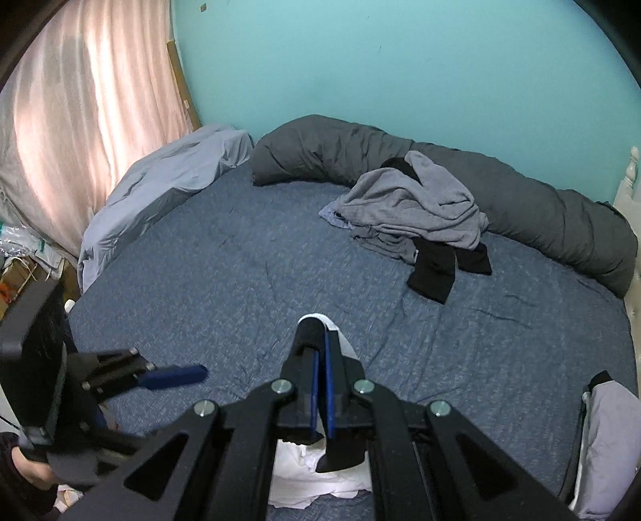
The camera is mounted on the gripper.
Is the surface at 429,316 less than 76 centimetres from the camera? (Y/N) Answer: Y
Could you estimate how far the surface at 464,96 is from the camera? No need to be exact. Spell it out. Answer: Sixty-three centimetres
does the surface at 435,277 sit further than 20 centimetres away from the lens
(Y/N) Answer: Y
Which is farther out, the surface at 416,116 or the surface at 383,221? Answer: The surface at 416,116
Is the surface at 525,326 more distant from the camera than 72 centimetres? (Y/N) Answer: N
